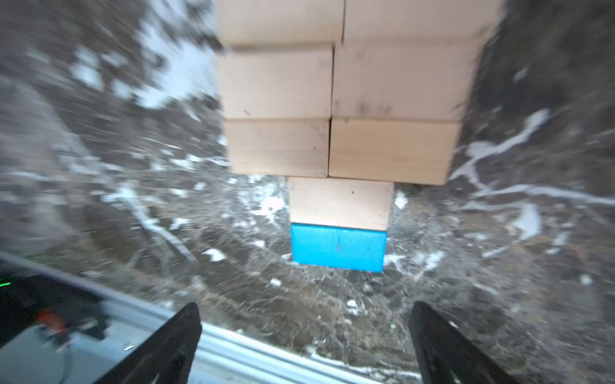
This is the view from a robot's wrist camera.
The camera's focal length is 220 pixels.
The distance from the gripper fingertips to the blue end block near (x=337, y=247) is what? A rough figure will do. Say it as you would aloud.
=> fifty millimetres
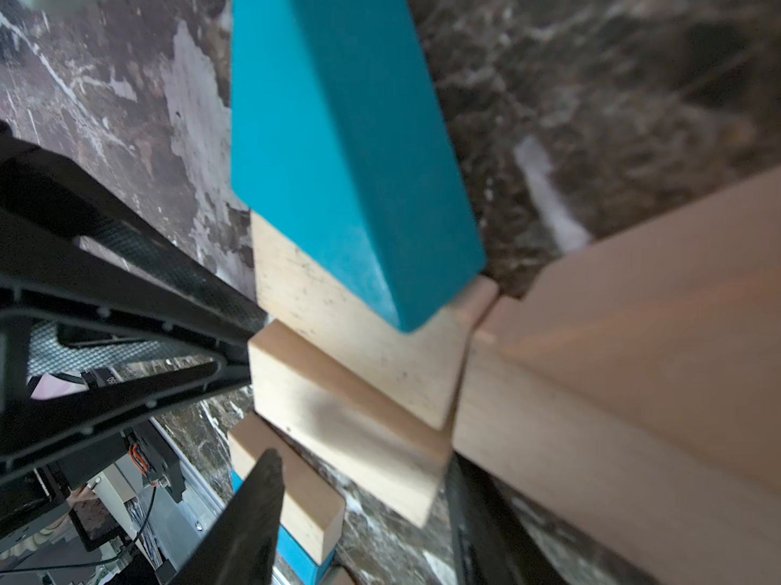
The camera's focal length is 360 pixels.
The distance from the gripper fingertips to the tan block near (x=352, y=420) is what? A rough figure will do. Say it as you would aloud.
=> seventeen millimetres
